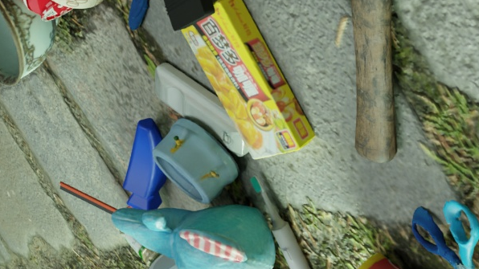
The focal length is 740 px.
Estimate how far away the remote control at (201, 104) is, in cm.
77.0
